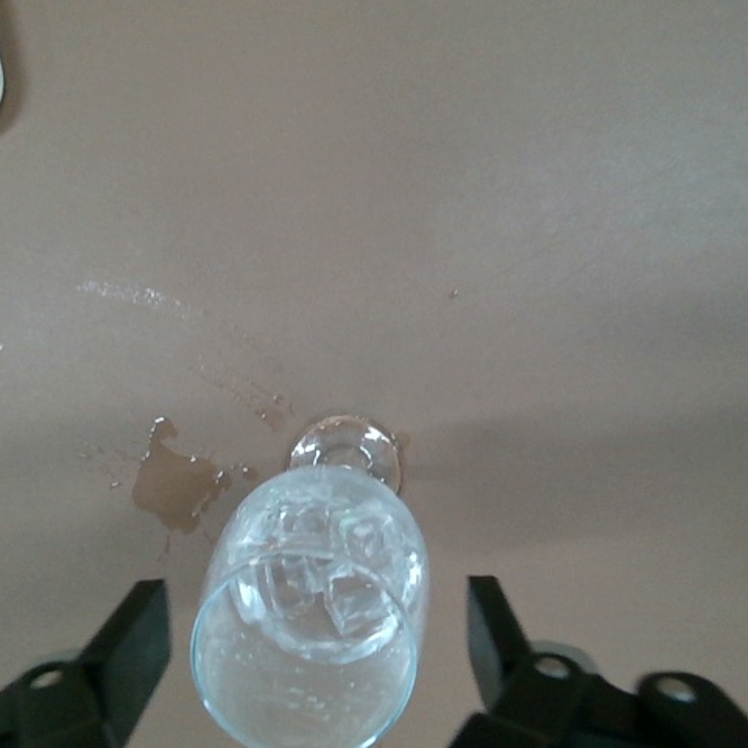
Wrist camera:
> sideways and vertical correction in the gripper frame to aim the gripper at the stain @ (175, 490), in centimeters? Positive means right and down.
(-9.8, 3.2)
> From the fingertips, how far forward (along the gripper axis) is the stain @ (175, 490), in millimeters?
200
